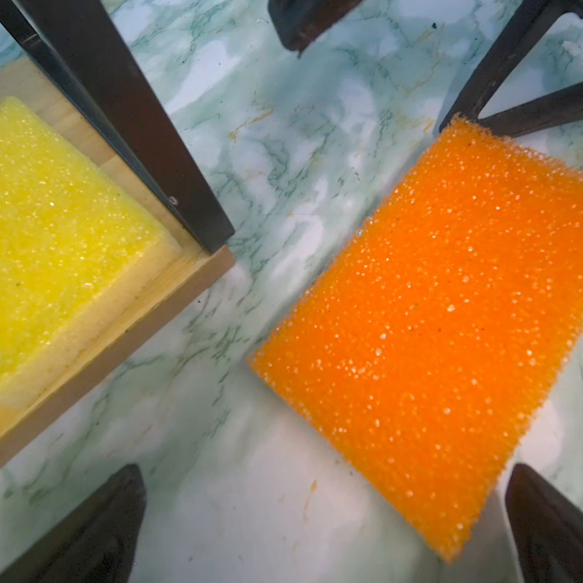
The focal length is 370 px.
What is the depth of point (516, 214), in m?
0.117
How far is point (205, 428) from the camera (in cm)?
12.1
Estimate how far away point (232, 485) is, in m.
0.112
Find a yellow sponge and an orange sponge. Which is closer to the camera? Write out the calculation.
Yellow sponge: at (21, 244), depth ≈ 12.4 cm
Orange sponge: at (415, 355), depth ≈ 10.3 cm
Compare the depths: 10.3 < 12.4
Answer: orange sponge
